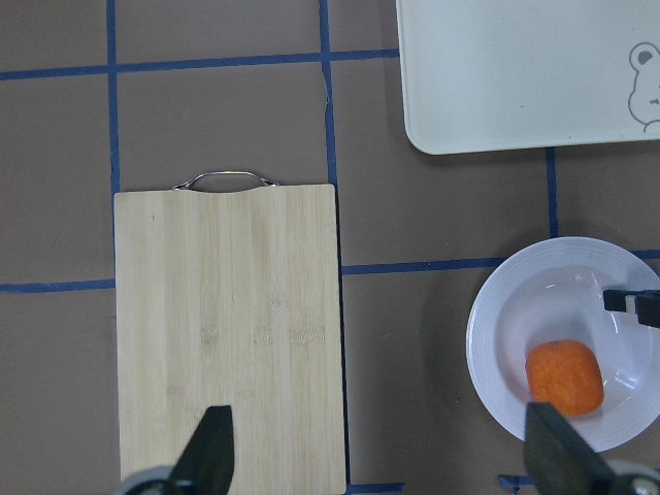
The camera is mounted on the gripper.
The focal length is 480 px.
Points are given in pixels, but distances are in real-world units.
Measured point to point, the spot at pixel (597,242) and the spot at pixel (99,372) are five hundred sixty-five millimetres apart.
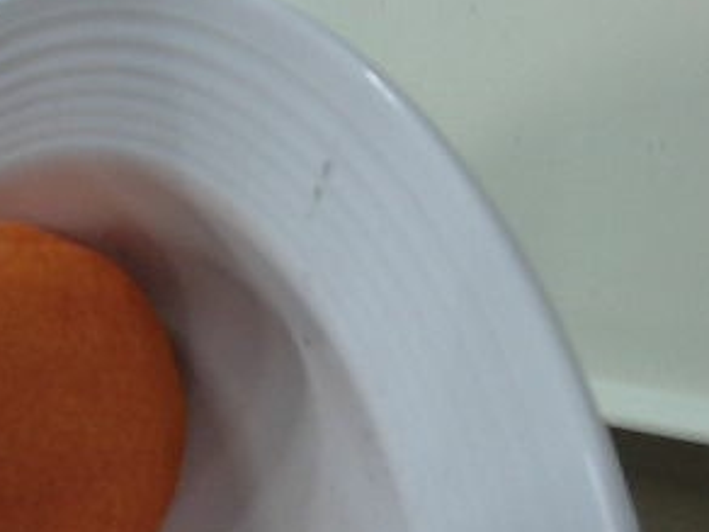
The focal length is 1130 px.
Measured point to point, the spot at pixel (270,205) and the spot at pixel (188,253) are thirty-nine millimetres apart.
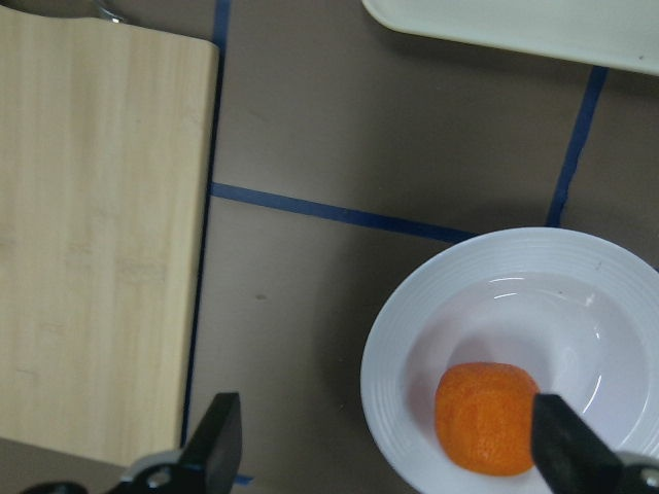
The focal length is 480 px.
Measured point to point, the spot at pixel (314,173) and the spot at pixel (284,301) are one hundred millimetres apart.
